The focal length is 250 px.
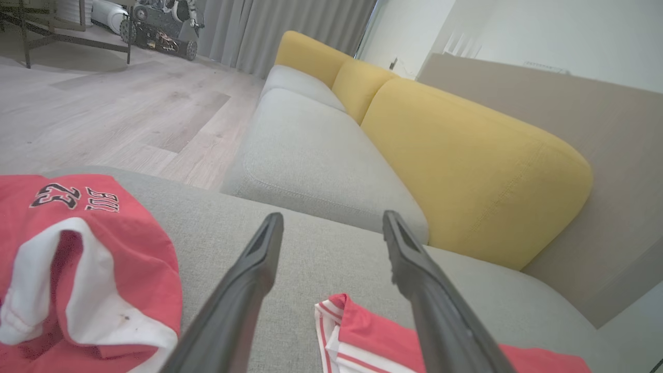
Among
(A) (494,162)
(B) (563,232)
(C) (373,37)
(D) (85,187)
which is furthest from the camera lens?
(C) (373,37)

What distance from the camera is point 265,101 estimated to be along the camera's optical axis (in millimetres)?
1152

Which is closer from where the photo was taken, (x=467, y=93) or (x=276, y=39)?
(x=467, y=93)

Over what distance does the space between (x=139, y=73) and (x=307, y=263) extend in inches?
85.26

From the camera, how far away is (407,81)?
133.3 cm

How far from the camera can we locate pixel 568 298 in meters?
0.669

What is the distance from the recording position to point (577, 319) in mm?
533

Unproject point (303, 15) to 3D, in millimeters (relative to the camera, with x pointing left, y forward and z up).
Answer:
(350, 3029, 2226)

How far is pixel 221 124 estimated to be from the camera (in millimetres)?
1558

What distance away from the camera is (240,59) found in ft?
10.392

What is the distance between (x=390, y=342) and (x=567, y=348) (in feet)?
1.278

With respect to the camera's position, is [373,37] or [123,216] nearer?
[123,216]

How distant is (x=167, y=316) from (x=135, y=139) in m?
1.179

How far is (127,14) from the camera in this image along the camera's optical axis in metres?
2.161

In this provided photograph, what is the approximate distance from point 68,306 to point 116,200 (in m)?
0.115

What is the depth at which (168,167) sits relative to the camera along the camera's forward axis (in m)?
1.004

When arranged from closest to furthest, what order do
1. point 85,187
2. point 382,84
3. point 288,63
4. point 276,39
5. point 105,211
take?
point 105,211 → point 85,187 → point 382,84 → point 288,63 → point 276,39

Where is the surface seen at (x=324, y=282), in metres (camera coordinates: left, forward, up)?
(0.009, 0.317, -0.106)

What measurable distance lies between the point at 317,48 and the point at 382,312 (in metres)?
2.712

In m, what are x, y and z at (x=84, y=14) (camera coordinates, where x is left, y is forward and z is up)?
(2.159, 2.045, 1.602)

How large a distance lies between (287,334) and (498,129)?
738 mm

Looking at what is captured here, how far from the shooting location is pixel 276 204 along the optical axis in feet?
1.833

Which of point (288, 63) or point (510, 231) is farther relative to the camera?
point (288, 63)
